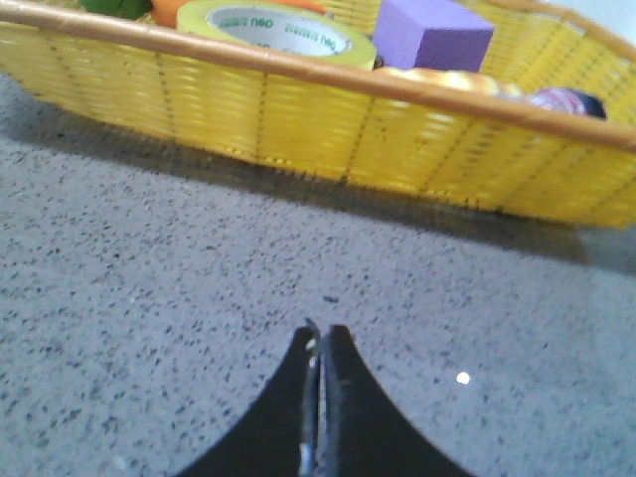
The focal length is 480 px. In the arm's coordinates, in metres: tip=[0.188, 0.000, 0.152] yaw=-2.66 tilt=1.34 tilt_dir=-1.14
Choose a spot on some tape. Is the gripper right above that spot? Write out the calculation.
Tape: at (278, 31)
Spot straight below the gripper: (298, 464)
Offset right in the picture ≈ -0.026 m
Offset up in the picture ≈ 0.252 m
Picture right, in the arm's axes = (cos(yaw), sin(yaw)) = (cos(-2.66), sin(-2.66)) = (-0.886, -0.463)
Picture up, in the arm's axes = (-sin(yaw), cos(yaw)) = (0.463, -0.886)
Move = offset right · picture right + offset up · picture up = -0.026 · (-0.886, -0.463) + 0.252 · (0.463, -0.886) = (0.140, -0.211) m
Goal = tip + move = (0.188, 0.000) + (0.140, -0.211) = (0.328, -0.211) m
Length of the move = √(0.140² + (-0.211)²) = 0.253 m
Lined up (within 0.02 m)? 0.253 ≥ 0.02, so no
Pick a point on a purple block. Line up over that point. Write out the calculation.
Purple block: at (431, 35)
Spot straight below the gripper: (298, 464)
Offset right in the picture ≈ 0.076 m
Offset up in the picture ≈ 0.267 m
Picture right, in the arm's axes = (cos(yaw), sin(yaw)) = (cos(-2.66), sin(-2.66)) = (-0.886, -0.463)
Picture up, in the arm's axes = (-sin(yaw), cos(yaw)) = (0.463, -0.886)
Move = offset right · picture right + offset up · picture up = 0.076 · (-0.886, -0.463) + 0.267 · (0.463, -0.886) = (0.056, -0.272) m
Goal = tip + move = (0.188, 0.000) + (0.056, -0.272) = (0.244, -0.272) m
Length of the move = √(0.056² + (-0.272)²) = 0.278 m
Lined up to begin with (within 0.02 m)? 0.278 ≥ 0.02, so no
